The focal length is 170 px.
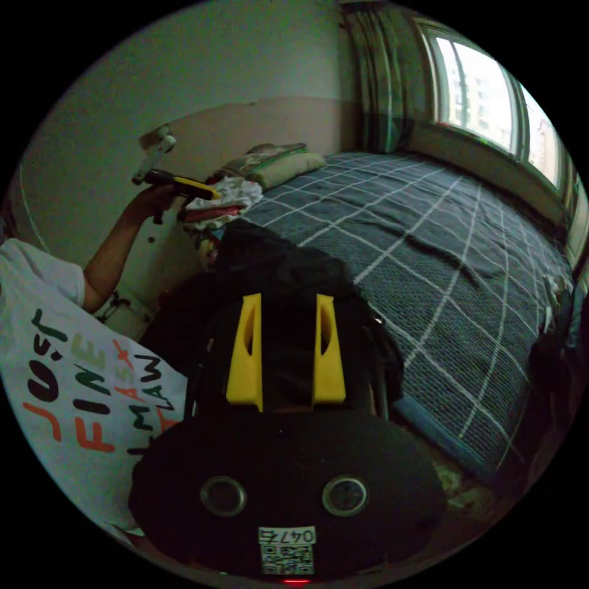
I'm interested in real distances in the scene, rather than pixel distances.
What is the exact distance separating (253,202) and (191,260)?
2.630 ft

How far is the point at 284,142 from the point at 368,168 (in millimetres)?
710

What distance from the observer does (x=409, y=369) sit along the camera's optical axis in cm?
24.8

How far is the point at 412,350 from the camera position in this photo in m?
0.265

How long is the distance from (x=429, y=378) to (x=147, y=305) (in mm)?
1606

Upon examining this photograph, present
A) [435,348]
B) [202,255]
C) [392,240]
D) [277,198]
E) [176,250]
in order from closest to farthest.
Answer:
[435,348]
[392,240]
[202,255]
[277,198]
[176,250]

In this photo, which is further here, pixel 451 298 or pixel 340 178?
pixel 340 178

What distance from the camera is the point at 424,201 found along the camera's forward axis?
1.814 ft

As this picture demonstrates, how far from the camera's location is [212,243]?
54.4cm

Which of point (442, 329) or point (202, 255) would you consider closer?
point (442, 329)

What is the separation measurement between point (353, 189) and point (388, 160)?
0.855 metres

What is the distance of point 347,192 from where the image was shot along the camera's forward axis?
0.646 meters

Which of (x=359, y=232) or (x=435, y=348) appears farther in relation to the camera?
(x=359, y=232)

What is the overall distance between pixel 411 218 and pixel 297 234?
410mm

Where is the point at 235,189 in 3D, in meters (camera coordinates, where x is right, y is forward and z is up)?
(-0.251, 0.609, 0.446)

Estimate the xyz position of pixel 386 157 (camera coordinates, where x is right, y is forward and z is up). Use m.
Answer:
(0.779, 1.078, 1.212)

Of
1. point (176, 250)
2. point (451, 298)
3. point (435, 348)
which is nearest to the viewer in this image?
point (435, 348)

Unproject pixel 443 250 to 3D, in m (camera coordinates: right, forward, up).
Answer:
(0.417, 0.376, 0.135)

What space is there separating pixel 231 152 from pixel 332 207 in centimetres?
92.6

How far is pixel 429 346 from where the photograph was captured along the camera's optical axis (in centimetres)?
26.2

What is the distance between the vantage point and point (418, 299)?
32.0 cm

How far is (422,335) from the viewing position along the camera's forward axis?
27.6 cm

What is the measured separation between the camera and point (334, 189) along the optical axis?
2.226 ft
